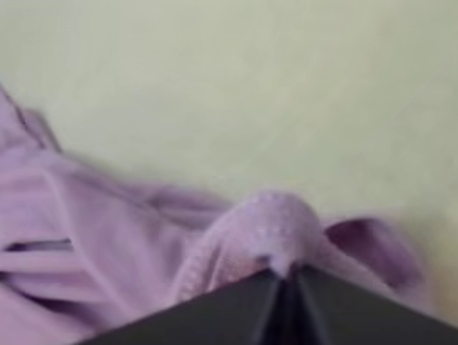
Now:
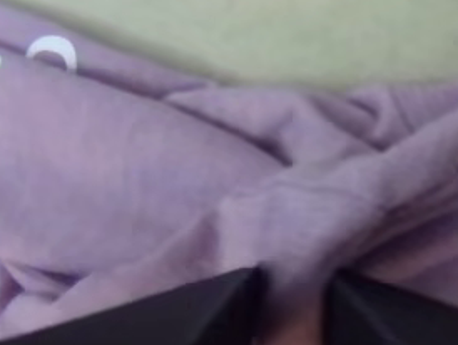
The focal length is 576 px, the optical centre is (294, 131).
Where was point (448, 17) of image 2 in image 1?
[340, 146]
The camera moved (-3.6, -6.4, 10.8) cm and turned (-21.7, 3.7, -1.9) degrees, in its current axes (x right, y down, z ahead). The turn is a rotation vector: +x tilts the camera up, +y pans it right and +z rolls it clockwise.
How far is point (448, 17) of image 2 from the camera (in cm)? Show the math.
In image 1: (340, 146)
Lens distortion: too large to triangulate
Estimated depth ≈ 15.2 cm
